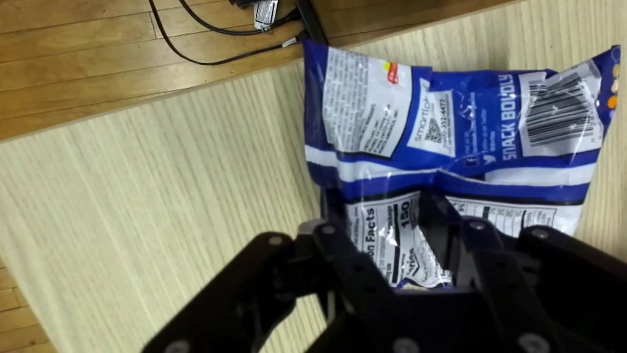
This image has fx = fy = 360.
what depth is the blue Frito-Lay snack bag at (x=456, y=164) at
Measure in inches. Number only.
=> 6.2
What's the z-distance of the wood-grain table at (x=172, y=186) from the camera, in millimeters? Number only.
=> 181
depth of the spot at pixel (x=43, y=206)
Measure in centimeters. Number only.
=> 17.4
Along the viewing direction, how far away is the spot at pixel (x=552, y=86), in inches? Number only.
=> 5.8
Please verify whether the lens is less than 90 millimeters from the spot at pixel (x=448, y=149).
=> No.
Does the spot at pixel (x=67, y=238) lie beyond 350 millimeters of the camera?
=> No.
